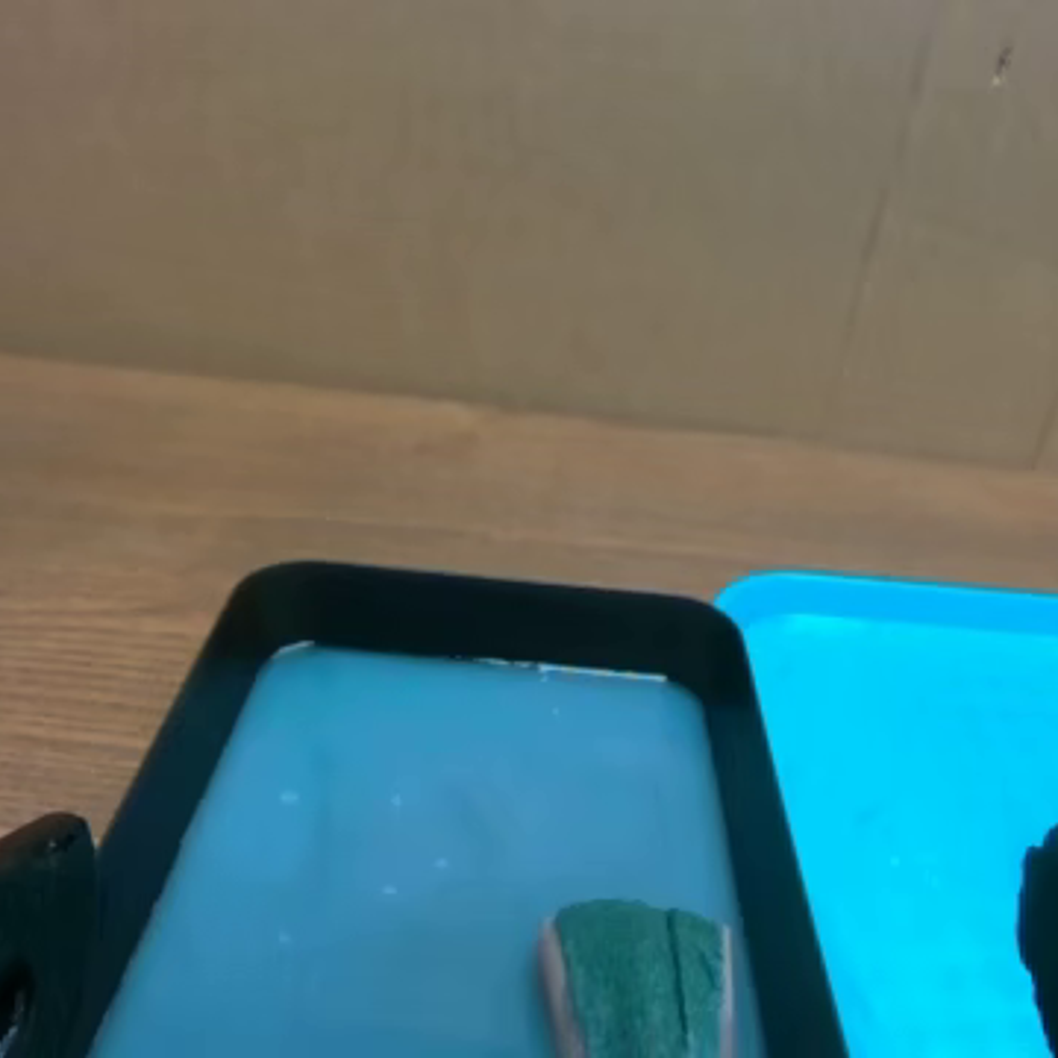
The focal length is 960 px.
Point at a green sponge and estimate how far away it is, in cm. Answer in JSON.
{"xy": [639, 974], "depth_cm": 24.5}
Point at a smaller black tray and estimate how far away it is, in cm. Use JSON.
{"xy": [474, 603], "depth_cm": 37.1}
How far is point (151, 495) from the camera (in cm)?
47.8
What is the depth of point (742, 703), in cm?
34.1
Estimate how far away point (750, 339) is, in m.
0.602
